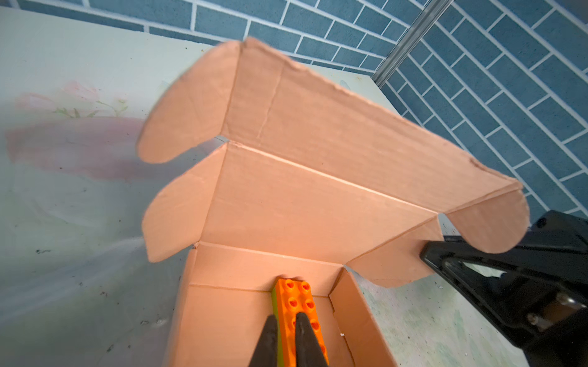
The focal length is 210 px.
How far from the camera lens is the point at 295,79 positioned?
2.84 inches

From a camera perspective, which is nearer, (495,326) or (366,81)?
(495,326)

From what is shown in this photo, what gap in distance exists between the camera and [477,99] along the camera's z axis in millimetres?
571

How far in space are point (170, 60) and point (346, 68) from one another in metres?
0.472

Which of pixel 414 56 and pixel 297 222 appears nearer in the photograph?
pixel 297 222

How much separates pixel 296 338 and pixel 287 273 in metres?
0.109

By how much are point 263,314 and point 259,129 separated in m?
0.154

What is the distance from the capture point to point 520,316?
133 millimetres

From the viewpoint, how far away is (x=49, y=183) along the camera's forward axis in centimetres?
15.9

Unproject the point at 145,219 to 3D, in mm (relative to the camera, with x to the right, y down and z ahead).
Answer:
(-71, 16, 95)

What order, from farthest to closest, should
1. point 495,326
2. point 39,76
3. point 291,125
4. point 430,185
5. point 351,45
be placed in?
point 351,45 → point 39,76 → point 495,326 → point 430,185 → point 291,125

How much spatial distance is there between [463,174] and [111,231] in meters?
0.242

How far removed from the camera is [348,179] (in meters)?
0.109

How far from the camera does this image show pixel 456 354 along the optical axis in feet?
0.870

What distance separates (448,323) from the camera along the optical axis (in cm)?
28.7

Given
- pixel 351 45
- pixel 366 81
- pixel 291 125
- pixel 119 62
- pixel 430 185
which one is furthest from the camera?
pixel 366 81

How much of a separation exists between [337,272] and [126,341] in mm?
169

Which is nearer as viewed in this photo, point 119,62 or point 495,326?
point 495,326

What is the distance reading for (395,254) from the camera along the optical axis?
167mm

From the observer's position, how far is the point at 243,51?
6.5cm

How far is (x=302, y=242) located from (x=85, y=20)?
14.88 inches

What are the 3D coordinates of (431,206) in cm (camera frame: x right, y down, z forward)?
(8.4, 1.4, 13.1)

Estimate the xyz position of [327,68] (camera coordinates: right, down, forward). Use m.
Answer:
(0.081, -0.267, 0.554)
